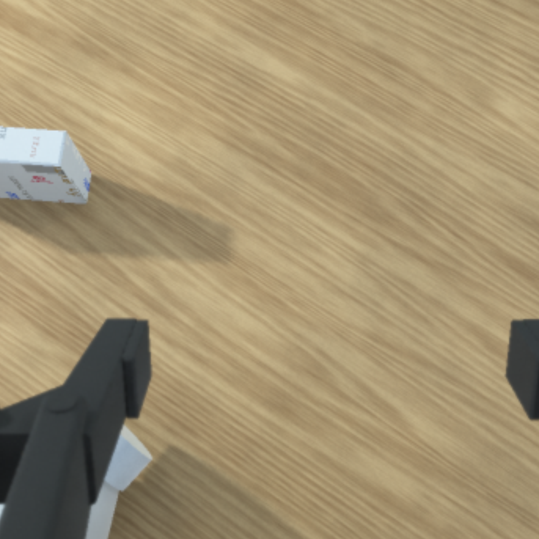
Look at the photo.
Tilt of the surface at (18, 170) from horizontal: 89 degrees
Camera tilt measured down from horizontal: 76 degrees
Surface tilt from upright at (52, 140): 89 degrees
